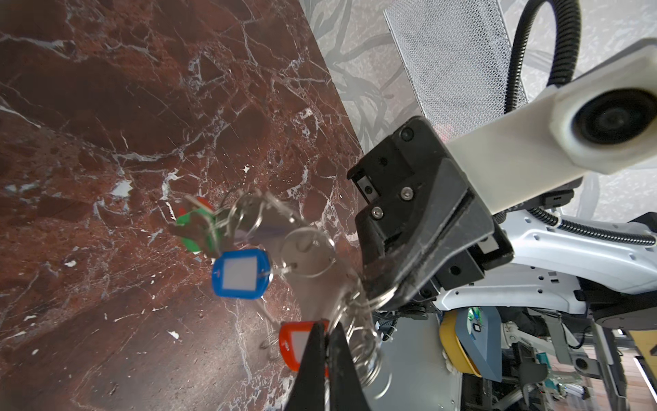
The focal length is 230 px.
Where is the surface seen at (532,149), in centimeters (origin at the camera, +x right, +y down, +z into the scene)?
(10.2, -2.5, 11.4)

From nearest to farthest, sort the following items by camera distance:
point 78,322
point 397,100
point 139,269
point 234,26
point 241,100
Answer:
point 78,322, point 139,269, point 241,100, point 234,26, point 397,100

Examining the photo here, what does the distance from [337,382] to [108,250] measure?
27.6 cm

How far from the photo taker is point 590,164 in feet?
0.32

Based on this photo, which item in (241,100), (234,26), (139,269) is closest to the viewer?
(139,269)

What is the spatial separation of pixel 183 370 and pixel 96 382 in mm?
70

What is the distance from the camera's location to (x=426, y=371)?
640mm

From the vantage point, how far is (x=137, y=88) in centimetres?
28.4

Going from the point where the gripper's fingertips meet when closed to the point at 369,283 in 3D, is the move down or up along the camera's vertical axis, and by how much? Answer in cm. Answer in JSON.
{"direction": "up", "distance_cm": 2.2}

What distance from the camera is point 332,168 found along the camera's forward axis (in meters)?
0.55

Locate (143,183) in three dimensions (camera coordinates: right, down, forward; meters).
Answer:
(-0.211, -0.022, 0.265)

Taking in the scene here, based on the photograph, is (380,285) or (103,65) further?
(103,65)

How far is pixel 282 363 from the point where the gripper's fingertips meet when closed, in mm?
302

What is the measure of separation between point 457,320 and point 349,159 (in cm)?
56.5

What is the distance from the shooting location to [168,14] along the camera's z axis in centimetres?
33.8

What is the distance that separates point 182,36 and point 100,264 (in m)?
0.32

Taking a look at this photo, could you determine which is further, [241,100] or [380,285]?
[241,100]

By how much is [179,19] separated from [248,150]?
0.20m

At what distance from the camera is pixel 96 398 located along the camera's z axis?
201 millimetres

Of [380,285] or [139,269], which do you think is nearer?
[380,285]

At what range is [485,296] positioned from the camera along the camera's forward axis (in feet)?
1.24

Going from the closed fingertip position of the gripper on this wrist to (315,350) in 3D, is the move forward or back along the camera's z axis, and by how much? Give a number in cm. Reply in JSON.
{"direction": "back", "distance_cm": 1.8}

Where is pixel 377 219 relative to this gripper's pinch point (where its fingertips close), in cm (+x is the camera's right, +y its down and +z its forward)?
(3.2, -4.2, 4.8)

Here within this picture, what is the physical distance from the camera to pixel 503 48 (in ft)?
1.60

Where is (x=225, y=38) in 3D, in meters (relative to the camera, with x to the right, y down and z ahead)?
(-0.180, -0.274, 0.406)

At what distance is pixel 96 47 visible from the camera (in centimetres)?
26.4

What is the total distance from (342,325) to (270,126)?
405mm
